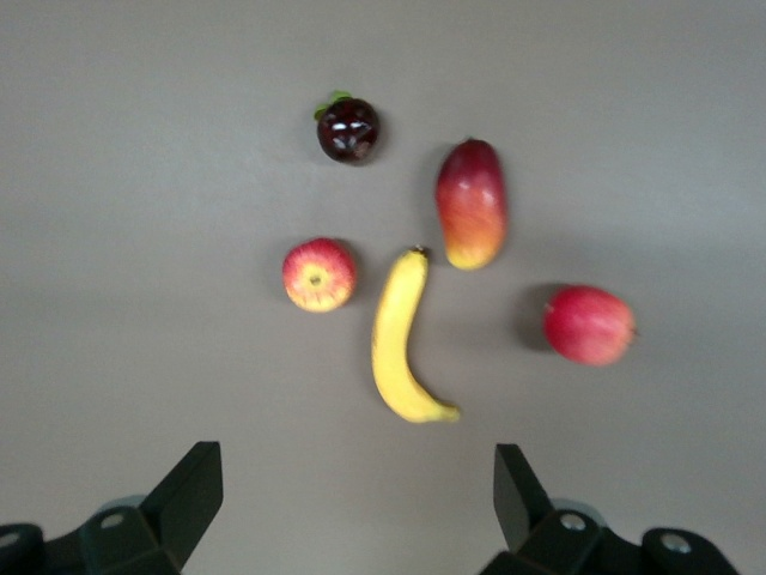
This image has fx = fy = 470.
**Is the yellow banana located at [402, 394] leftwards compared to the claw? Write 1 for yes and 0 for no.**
0

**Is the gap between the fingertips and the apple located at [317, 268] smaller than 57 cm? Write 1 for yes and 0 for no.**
1

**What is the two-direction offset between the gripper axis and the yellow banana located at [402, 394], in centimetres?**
2.6 to the right, then 7.2 down

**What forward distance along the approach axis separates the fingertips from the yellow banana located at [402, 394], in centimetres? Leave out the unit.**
31.6

